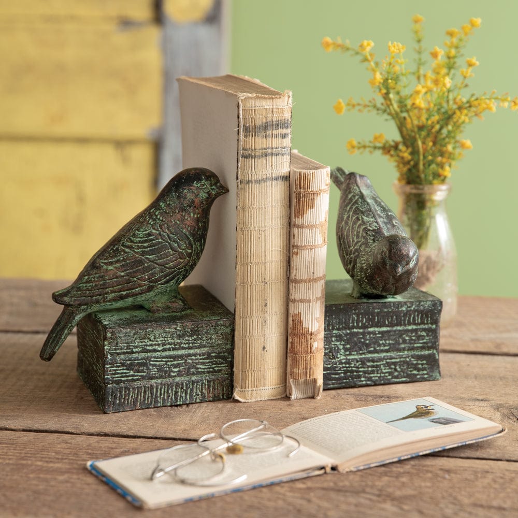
Prompt: For a two-finger grasp, how wide is the perched bird figurine at pixel (144, 256)?
1. 0.035 m
2. 0.070 m
Response: 2

Prompt: What is the length of the glass jar vase at its widest or tallest, whichever is longer?
1. 0.200 m
2. 0.039 m
3. 0.067 m
4. 0.116 m
Response: 4

Prompt: How long would the antique book at pixel (313, 453) be if I held it up to a ruler?
1. 0.257 m
2. 0.561 m
Response: 1

